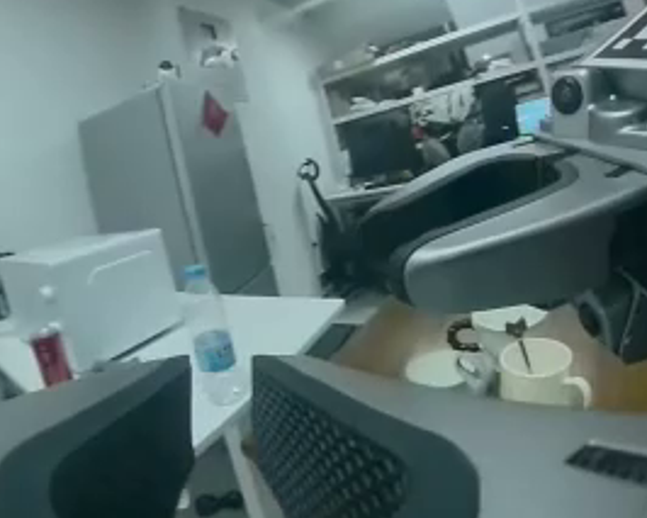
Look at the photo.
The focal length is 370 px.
1. Tell which is farther away: the surface at [178, 256] or the surface at [23, 285].
The surface at [178, 256].
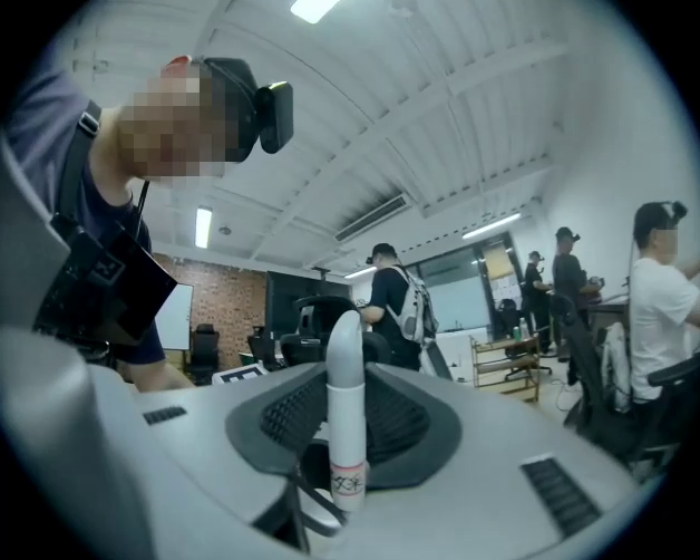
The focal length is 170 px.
2. Tell which is farther away: the surface at [211, 320] or the surface at [494, 219].
The surface at [494, 219].
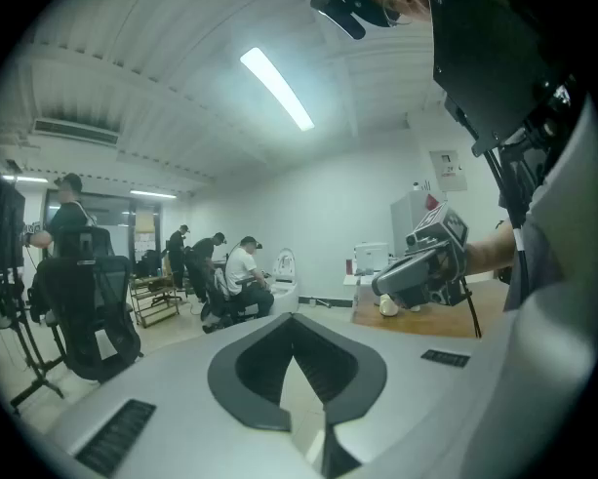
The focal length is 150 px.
3. Tell which is farther away: the surface at [250, 187] or the surface at [269, 145].
The surface at [250, 187].
